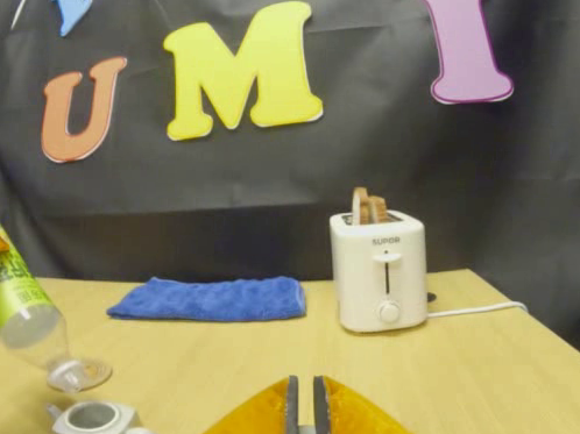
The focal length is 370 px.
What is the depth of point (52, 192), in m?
0.85
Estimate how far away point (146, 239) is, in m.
0.80
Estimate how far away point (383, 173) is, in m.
0.69
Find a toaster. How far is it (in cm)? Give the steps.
Location: (377, 249)
Opposite edges: (333, 274), (425, 269)
Size in pixels = sqrt((425 - 333)**2 + (274 - 269)**2) = 92 px
Actual size ~ 12.5 cm
Depth = focal length * actual size / size in pixels = 370 * 12.5 / 92 = 50.3 cm
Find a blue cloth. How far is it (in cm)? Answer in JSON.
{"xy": [164, 298], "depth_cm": 64.6}
